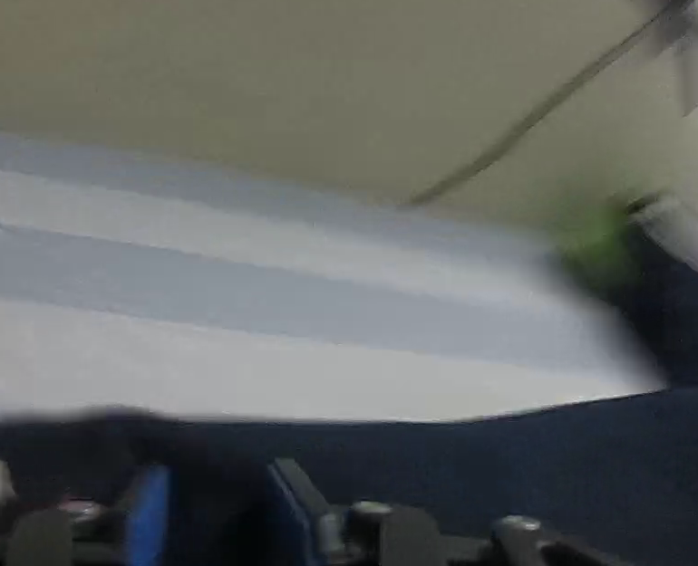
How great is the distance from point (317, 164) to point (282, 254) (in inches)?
4.53

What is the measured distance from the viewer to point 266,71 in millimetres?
453

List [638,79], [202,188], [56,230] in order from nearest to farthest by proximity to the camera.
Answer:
[56,230] → [202,188] → [638,79]

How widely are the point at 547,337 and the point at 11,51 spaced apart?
0.427m

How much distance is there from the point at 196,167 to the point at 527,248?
1.046ft

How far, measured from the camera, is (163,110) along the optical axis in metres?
0.445

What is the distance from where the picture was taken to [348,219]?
514 mm

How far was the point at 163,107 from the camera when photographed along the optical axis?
1.455 feet

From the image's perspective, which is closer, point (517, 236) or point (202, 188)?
point (202, 188)

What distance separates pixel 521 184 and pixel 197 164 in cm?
29.9

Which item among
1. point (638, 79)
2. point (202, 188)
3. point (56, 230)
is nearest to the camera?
point (56, 230)

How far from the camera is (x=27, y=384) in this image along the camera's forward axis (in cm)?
25.7

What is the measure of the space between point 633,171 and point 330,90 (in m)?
0.357

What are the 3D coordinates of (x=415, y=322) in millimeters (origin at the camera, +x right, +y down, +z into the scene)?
(43, 25, 434)

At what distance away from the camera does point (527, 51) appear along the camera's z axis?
1.710 feet

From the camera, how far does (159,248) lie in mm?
379

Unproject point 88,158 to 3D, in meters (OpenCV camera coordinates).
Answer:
(-0.176, -0.088, 0.431)

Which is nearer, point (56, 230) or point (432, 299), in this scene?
point (56, 230)

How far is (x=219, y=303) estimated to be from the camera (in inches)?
14.29

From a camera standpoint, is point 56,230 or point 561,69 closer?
point 56,230

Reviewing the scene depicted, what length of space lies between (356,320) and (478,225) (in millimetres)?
250

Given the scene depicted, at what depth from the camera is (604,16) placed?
0.528 meters

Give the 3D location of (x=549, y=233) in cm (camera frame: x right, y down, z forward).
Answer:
(20.6, -5.1, 66.4)
